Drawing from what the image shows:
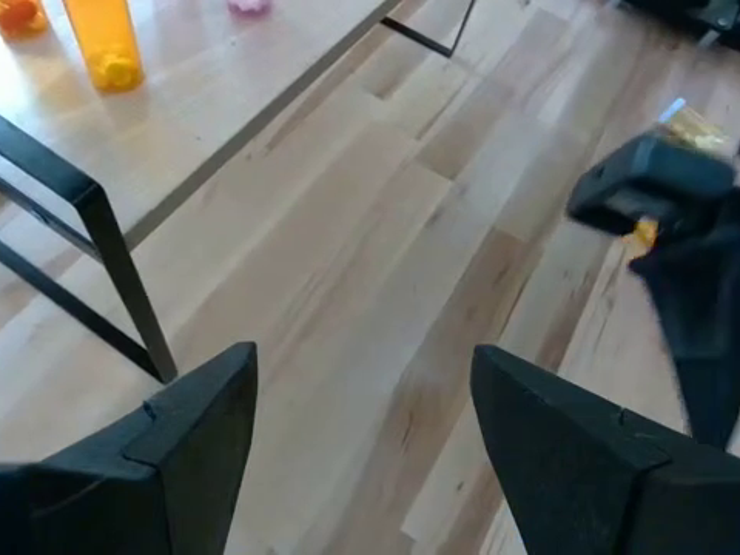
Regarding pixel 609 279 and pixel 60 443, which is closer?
pixel 60 443

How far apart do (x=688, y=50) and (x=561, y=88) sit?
7.27 inches

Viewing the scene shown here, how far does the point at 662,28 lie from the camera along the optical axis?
0.582 m

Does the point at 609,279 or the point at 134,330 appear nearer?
the point at 134,330

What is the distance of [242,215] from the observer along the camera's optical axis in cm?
35.9

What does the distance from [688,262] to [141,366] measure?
0.283 metres

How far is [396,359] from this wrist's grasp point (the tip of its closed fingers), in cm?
22.0

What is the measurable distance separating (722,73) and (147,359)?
63.1 cm

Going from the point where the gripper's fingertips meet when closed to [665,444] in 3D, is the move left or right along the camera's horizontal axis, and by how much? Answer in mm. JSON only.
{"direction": "right", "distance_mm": 37}

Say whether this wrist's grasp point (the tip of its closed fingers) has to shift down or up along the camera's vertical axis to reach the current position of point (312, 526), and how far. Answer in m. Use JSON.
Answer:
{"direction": "down", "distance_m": 0.116}

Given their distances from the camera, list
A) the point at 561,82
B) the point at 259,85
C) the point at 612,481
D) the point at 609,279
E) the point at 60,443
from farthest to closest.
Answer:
the point at 561,82, the point at 609,279, the point at 60,443, the point at 259,85, the point at 612,481

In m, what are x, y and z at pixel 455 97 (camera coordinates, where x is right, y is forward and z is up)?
(0.077, 0.466, 0.165)

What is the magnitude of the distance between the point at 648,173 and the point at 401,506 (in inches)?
8.22

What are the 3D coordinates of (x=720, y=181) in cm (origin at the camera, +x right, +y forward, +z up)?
(13.2, 19.9, 3.6)

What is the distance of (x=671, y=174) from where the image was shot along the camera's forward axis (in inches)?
7.76

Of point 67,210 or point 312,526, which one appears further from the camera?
point 312,526

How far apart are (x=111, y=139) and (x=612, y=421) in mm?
197

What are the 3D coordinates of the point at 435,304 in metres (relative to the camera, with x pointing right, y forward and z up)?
(0.045, 0.353, -0.019)

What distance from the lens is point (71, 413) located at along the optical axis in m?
0.269

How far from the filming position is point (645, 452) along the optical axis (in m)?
0.064

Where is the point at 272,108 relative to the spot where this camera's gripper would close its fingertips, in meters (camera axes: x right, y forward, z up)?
(-0.045, 0.112, 0.096)

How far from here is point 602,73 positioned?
0.524m

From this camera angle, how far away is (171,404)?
0.072 m

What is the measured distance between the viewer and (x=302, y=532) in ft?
0.872

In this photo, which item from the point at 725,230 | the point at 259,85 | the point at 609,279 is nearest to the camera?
the point at 725,230

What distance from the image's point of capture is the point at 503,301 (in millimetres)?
366

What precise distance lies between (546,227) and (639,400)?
142 mm
